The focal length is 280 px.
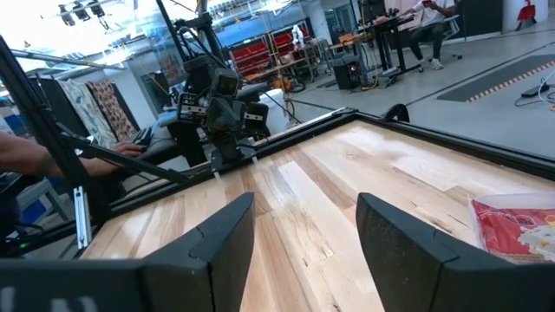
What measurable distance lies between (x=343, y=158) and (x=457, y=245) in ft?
1.461

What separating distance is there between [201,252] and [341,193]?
352 mm

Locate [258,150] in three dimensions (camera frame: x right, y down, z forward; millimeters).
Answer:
(-46, -16, 656)

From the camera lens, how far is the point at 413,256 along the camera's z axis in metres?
0.070

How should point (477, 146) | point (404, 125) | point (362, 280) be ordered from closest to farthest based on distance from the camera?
point (362, 280), point (477, 146), point (404, 125)

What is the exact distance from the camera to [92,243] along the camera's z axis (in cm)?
50.2

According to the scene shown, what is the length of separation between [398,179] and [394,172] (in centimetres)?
2.5

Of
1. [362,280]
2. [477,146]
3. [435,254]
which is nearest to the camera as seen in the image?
[435,254]

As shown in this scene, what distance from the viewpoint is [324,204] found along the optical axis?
38.4 centimetres

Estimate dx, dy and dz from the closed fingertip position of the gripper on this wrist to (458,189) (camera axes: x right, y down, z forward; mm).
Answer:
(191, 18, 204)

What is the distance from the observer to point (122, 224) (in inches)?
20.95

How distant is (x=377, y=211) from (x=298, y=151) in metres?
0.525

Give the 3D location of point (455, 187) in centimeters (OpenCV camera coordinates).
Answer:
(20.2, 3.5, 31.8)

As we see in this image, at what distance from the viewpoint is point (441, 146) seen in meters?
0.437

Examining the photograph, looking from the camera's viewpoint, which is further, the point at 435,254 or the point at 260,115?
the point at 260,115

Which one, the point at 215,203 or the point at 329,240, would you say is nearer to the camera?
the point at 329,240

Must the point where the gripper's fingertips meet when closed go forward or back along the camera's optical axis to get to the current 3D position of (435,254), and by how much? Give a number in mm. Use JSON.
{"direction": "back", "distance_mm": 47}

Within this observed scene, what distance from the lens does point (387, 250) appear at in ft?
0.272

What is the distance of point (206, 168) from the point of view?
2.141ft

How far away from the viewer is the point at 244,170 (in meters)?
0.603

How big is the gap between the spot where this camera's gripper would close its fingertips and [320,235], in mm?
223

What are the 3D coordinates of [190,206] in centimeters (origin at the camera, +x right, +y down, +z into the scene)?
(-16.3, 9.2, 51.8)

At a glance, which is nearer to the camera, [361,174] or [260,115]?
[361,174]

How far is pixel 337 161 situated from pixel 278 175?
0.110 meters

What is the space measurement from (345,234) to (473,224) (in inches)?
4.68

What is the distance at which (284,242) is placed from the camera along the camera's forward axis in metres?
0.330

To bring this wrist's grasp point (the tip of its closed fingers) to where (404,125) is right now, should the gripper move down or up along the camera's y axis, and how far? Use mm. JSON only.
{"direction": "up", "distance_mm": 78}
